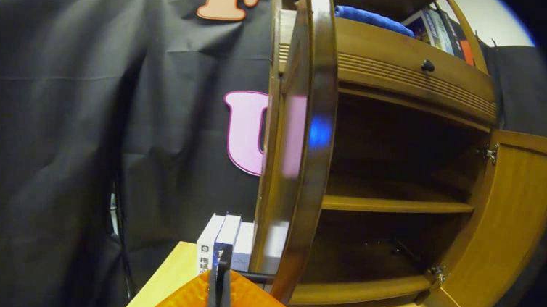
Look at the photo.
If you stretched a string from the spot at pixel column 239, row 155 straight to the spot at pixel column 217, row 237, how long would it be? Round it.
12 in
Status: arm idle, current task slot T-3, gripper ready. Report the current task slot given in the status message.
T-3
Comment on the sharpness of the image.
Somewhat soft and slightly blurry
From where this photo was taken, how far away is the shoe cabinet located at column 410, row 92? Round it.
13 in
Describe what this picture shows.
A wooden cabinet with its doors open stands beside a black backdrop with letter cutouts, with some white boxes and an orange gripper part near the bottom.
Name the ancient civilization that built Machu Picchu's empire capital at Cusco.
The Inca civilization had its imperial capital at Cusco.
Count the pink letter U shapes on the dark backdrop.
There is one pink letter U on the backdrop.
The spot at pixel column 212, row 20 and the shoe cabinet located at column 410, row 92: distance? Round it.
22 in
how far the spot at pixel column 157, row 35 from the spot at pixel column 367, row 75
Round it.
21 in
